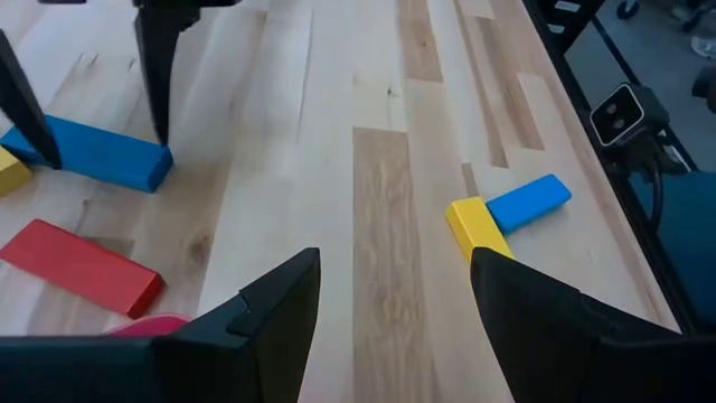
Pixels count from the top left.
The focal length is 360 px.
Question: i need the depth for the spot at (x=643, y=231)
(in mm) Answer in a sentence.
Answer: The depth of the spot at (x=643, y=231) is 292 mm.

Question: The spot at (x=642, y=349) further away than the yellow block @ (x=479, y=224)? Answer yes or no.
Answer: no

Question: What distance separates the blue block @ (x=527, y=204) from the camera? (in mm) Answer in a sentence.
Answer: The camera sees the blue block @ (x=527, y=204) at a depth of 266 mm.

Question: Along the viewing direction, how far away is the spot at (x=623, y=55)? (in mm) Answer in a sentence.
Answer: The range from the camera to the spot at (x=623, y=55) is 2373 mm.

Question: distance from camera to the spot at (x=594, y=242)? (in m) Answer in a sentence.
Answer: From where the picture was taken, the spot at (x=594, y=242) is about 0.277 m away.

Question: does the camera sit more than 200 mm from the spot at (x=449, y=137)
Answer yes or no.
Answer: yes

